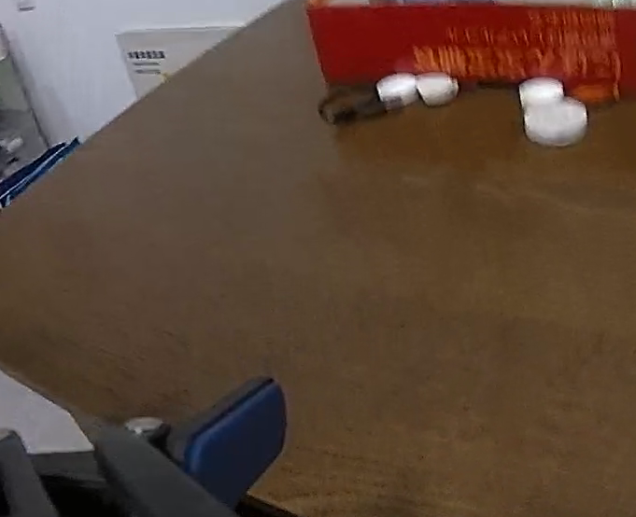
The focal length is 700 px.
### depth check: point (628, 90) vs point (181, 127), which is farther
Tell me briefly.
That would be point (181, 127).

### depth check: point (134, 111) vs point (124, 78), which is farther
Tell me briefly.
That would be point (124, 78).

### depth check: point (165, 195) vs point (400, 502), which is farther
Tell me briefly.
That would be point (165, 195).

### How far does point (391, 286) lie from the point of view of this shot? No need to be exact. Tell me briefly.
Estimated at 35 centimetres.

